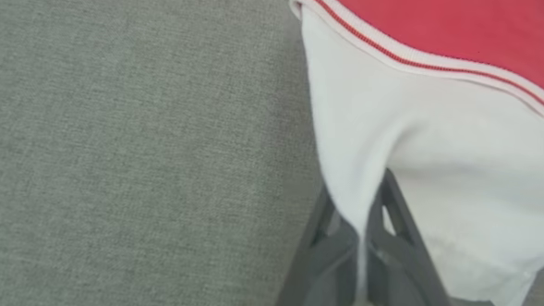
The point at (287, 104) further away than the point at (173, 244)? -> yes
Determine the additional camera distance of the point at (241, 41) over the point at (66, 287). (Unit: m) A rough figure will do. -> about 0.07 m
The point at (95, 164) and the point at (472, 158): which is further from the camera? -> the point at (95, 164)
